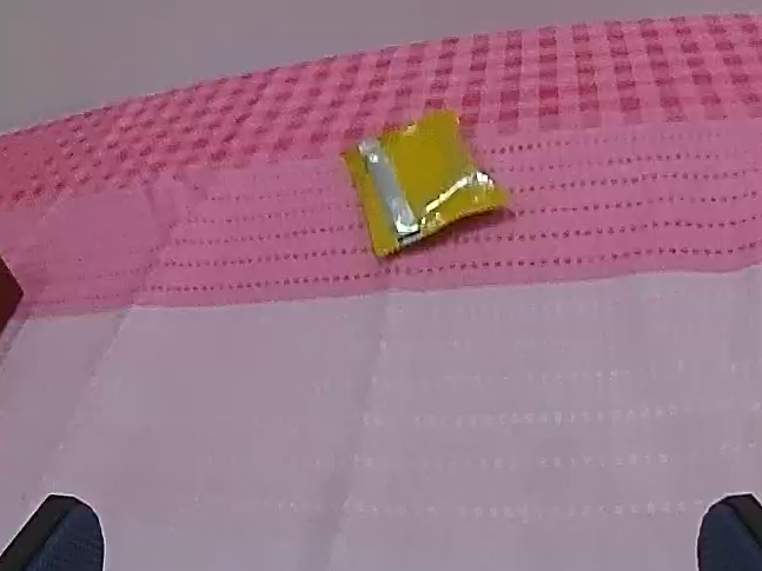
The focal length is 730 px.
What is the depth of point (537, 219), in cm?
36.0
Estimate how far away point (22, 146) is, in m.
0.644
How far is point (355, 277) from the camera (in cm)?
36.0
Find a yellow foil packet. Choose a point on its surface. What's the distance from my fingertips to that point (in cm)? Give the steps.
Where the fingertips would meet: at (406, 493), depth ≈ 12.9 cm
Yellow foil packet: at (418, 181), depth ≈ 38.2 cm
Forward = object depth - fingertip depth = 38.2 - 12.9 = 25.3 cm
Right of the fingertips ≈ 0.9 cm
Down from the fingertips ≈ -9.5 cm
Straight-line distance = √(forward² + right² + down²) = √(25.3² + 0.9² + (-9.5)²) = 27.0 cm
